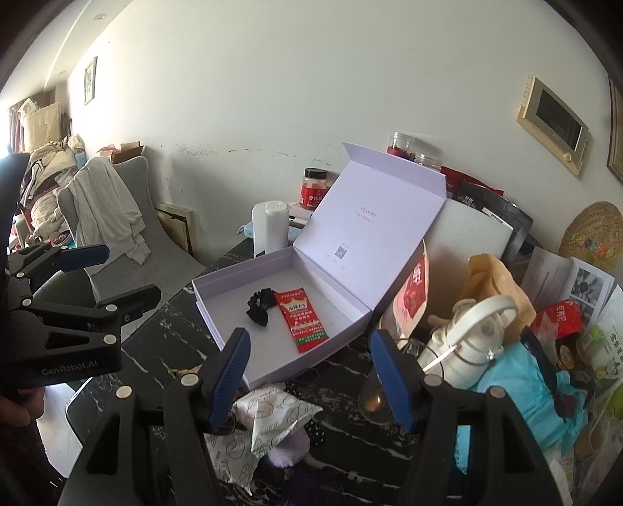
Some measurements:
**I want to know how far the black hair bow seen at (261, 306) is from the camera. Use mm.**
415

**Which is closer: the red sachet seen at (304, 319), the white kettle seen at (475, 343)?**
white kettle

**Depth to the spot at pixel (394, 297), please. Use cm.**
37.8

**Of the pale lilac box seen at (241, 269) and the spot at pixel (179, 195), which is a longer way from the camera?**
spot at pixel (179, 195)

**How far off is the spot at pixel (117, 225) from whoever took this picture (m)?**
0.707

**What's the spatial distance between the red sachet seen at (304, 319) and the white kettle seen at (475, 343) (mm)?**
276

